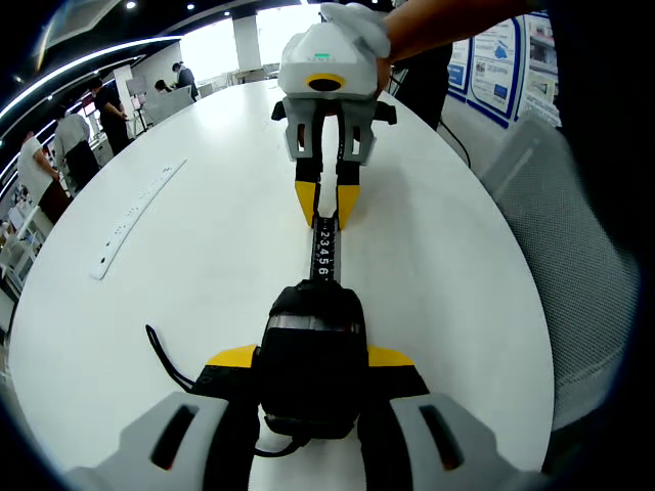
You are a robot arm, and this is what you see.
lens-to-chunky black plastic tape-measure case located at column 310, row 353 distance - 71 millimetres
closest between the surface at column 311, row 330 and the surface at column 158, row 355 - The surface at column 311, row 330
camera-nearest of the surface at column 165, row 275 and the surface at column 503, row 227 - The surface at column 165, row 275
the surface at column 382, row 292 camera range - 173 millimetres
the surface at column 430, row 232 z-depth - 215 millimetres
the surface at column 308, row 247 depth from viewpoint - 205 millimetres
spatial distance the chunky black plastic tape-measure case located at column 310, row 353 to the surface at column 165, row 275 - 195 millimetres
